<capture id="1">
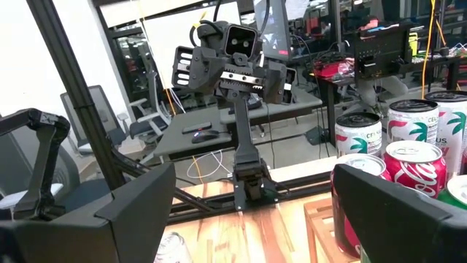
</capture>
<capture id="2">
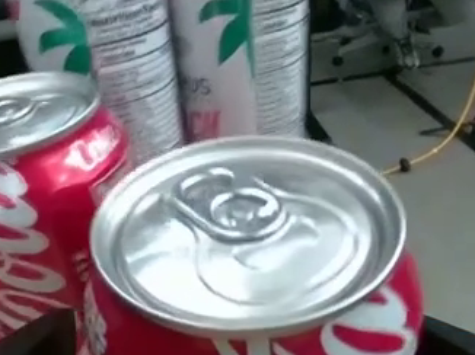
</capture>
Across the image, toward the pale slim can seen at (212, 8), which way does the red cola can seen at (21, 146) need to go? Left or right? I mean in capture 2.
right
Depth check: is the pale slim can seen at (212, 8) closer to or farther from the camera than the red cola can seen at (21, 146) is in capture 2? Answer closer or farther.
farther
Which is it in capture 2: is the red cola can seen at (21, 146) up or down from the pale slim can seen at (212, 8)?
down
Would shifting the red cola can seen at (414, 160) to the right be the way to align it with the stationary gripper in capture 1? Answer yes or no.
No.
